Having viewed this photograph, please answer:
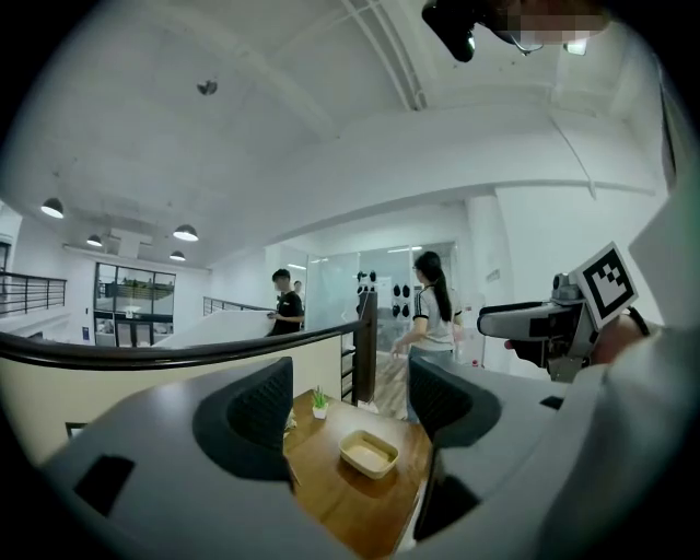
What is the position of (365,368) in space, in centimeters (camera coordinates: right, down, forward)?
(12.6, 85.1, 143.1)

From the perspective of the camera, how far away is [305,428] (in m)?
0.462

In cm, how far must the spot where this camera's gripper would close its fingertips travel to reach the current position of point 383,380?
262.8

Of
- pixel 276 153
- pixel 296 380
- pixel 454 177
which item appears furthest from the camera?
pixel 276 153

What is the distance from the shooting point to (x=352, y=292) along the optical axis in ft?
12.672

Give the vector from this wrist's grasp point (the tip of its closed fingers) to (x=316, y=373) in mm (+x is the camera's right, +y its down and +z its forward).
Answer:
(-196, 453, 678)

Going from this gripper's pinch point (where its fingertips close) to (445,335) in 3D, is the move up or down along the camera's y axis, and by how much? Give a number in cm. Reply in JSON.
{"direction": "down", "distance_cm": 35.6}

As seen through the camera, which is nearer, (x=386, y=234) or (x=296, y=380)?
(x=296, y=380)

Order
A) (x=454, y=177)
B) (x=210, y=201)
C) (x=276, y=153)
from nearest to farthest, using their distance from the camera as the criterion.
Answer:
(x=454, y=177), (x=276, y=153), (x=210, y=201)

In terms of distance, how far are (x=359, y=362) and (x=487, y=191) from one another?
190.4 cm

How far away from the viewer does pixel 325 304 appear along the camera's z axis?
4175 millimetres

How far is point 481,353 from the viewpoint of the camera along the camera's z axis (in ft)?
5.562

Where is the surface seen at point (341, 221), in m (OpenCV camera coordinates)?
(-0.130, -0.688, 1.963)

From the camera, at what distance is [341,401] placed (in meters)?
0.647

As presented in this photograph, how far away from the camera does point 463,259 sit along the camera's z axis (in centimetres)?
272.4

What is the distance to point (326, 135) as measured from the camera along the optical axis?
198.0cm

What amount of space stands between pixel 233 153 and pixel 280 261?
235.2 centimetres

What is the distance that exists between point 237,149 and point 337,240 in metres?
2.894

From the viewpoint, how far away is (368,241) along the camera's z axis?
376.6cm

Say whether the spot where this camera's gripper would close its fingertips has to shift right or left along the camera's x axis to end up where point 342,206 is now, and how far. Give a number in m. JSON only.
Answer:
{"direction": "left", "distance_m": 0.116}

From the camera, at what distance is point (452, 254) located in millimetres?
3103

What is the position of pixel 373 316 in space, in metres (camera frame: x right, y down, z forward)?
(0.204, 0.380, 1.565)

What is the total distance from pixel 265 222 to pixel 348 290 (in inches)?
91.18

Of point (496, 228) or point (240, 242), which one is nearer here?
point (496, 228)

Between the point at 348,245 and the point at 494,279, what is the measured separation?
3156mm

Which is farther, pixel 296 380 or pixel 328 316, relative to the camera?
pixel 328 316

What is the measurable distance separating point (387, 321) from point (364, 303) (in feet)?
6.658
